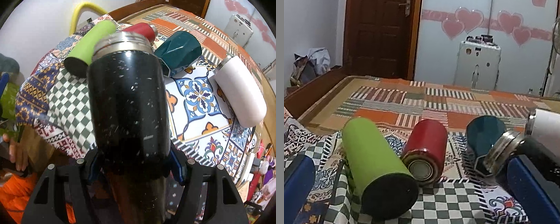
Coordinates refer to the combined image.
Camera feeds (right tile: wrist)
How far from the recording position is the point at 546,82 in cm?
212.6

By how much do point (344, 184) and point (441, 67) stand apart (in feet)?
7.04

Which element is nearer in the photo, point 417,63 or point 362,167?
point 362,167

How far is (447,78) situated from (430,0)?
815 mm

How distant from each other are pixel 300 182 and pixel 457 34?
2.27m

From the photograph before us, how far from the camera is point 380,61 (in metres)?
2.89

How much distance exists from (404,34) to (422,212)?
271.9cm

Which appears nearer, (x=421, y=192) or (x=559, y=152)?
(x=421, y=192)

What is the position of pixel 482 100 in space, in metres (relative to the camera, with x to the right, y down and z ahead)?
(0.354, -0.065, 1.319)

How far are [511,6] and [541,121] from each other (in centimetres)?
210.4

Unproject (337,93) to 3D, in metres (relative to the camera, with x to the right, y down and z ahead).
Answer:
(-0.439, -0.093, 1.144)

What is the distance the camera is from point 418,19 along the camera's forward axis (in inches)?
82.76

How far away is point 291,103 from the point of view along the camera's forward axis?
0.74 metres

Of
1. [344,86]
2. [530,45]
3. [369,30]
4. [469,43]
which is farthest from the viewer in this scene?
[369,30]

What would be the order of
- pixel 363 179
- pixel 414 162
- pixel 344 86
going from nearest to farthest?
1. pixel 363 179
2. pixel 414 162
3. pixel 344 86

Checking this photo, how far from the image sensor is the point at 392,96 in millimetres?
1190

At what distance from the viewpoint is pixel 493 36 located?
2175mm

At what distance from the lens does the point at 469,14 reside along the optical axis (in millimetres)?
2107

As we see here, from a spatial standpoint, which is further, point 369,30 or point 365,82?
point 369,30

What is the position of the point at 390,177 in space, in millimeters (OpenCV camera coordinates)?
(-31, 67, 226)

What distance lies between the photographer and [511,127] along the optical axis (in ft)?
3.22

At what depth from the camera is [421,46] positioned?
2.24 metres

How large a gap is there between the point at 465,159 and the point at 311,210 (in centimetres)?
25.5
